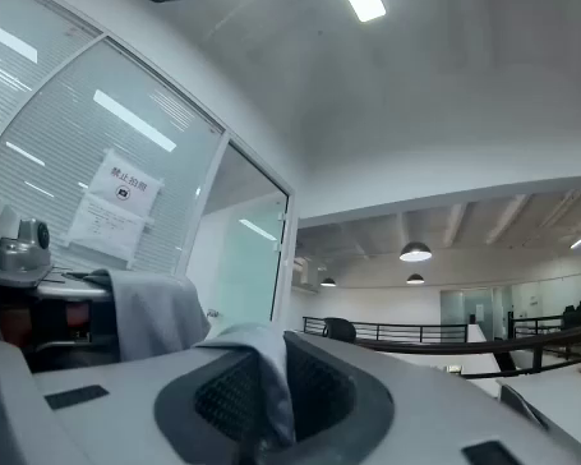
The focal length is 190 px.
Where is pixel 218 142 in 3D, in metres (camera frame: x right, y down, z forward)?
(-0.508, -0.646, 1.265)

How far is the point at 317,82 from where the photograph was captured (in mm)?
1944

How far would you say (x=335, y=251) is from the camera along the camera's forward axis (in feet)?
20.921

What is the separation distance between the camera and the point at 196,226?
3.464 ft

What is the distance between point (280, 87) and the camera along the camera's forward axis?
2.042 meters

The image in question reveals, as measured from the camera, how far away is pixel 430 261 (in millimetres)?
5659

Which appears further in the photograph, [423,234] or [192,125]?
[423,234]

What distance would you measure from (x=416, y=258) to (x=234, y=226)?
9.589 ft

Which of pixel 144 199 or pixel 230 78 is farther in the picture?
pixel 230 78

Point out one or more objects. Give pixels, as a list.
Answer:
- clothing (276,391)

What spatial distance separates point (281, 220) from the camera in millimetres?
1904

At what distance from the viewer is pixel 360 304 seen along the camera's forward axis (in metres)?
6.533

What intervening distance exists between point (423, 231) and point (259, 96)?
537.9 cm

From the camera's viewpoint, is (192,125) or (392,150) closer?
(192,125)

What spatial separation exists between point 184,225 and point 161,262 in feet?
0.803

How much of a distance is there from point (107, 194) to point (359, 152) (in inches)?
86.60

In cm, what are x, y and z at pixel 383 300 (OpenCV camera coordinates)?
(327.9, 238.5, 621.0)

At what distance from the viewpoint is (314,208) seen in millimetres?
2036
